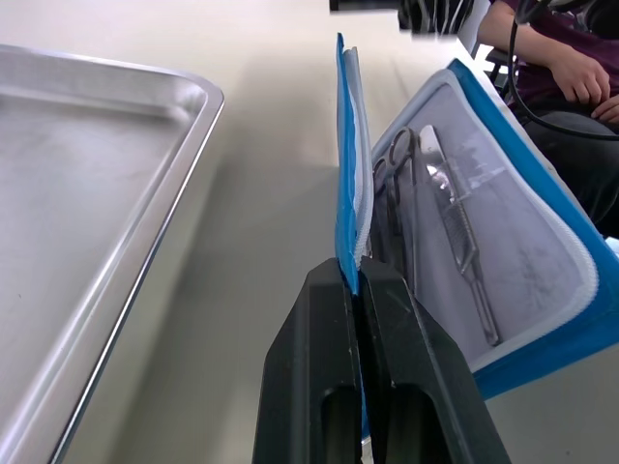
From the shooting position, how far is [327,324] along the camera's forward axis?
2.61 inches

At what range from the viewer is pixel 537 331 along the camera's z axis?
0.099 meters

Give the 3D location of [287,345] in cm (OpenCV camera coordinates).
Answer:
(-0.4, 2.0, 6.5)

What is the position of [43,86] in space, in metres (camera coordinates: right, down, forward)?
(-0.182, -0.098, 0.256)

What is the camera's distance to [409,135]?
189mm

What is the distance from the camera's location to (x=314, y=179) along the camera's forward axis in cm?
24.3

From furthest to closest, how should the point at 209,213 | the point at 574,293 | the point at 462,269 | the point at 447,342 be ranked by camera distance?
the point at 209,213, the point at 462,269, the point at 574,293, the point at 447,342

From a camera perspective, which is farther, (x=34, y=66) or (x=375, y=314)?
(x=34, y=66)

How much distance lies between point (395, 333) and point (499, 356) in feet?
0.205

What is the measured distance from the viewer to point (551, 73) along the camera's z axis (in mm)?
916

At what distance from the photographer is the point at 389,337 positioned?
6.4cm

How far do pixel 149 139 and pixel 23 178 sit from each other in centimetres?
7.3

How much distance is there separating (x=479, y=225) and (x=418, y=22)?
132 mm

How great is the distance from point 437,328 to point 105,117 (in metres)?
0.267

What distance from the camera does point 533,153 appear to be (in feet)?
0.386

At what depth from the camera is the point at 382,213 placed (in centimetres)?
18.9

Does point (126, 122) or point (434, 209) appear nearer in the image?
point (434, 209)
